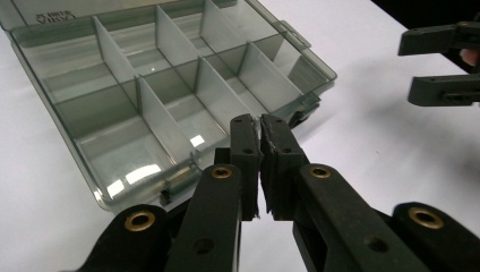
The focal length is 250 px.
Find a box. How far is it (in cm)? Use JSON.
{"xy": [129, 104], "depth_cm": 16.7}
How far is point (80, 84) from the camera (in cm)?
18.5
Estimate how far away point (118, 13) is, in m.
0.181
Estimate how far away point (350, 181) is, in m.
0.208
